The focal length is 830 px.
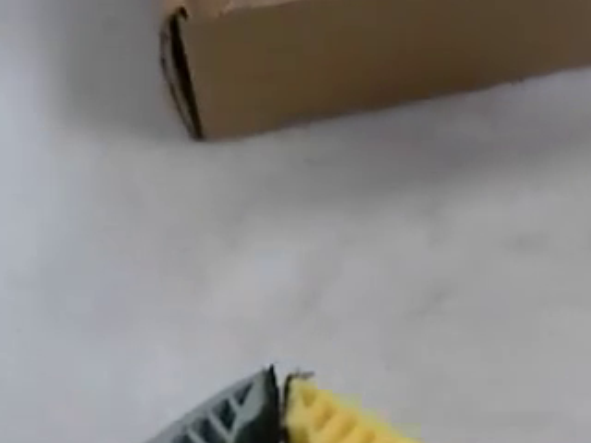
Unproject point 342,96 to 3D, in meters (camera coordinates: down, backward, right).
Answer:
(-0.035, -0.237, 0.013)

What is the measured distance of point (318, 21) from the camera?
0.674 feet

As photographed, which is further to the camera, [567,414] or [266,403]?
[567,414]

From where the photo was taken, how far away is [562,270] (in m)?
0.22

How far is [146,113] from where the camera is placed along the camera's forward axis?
0.815ft

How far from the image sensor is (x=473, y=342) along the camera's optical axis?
21.2 cm

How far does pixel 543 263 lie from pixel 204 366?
9.4 centimetres

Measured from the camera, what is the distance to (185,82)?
0.22 metres

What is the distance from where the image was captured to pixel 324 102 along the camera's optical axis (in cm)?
23.8

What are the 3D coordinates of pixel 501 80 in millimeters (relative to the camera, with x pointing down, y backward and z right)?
(-42, -247, 61)

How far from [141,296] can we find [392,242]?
6.8cm

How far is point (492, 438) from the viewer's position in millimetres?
200

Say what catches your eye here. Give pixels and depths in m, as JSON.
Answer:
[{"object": "box", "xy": [482, 30], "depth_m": 0.223}]

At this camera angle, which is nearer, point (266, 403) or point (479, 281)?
point (266, 403)

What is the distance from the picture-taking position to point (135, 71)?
256mm

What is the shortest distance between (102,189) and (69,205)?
0.39 inches

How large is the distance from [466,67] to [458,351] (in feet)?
0.27
